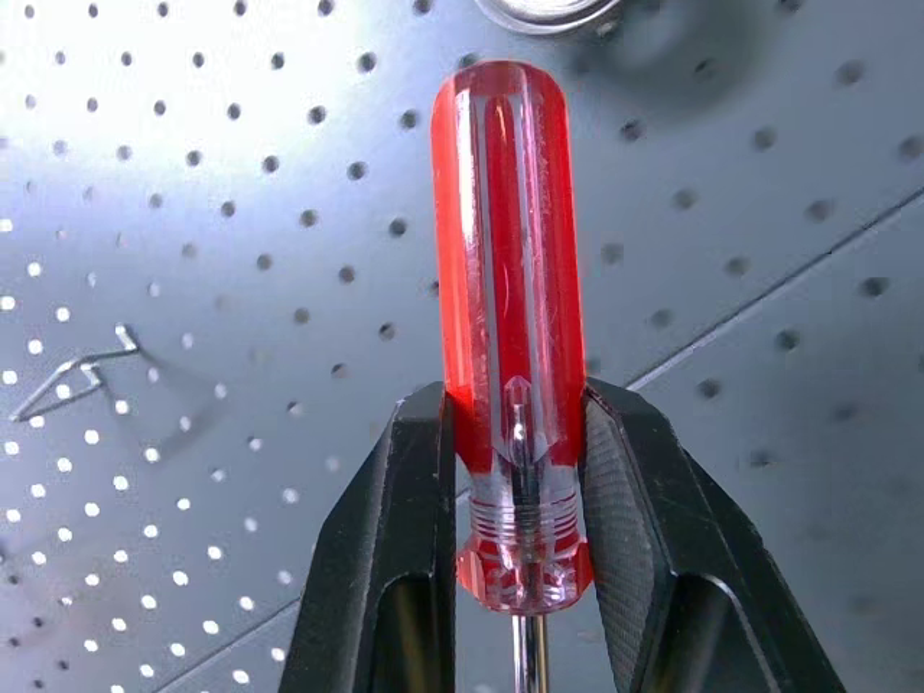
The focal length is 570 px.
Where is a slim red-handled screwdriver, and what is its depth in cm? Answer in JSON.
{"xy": [501, 165], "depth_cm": 8.9}
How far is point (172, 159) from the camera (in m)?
0.221
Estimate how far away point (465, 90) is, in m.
0.090
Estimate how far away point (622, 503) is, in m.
0.072
